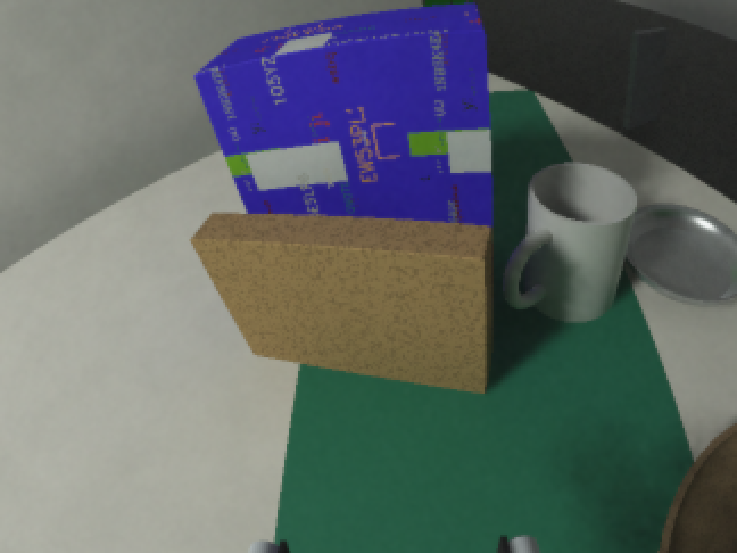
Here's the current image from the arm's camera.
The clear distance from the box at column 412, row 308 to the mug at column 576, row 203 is 2.2 centimeters.
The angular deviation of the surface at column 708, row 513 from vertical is 65°.
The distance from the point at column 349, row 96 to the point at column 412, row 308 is 11.6 centimeters.
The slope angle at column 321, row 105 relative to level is 90°.
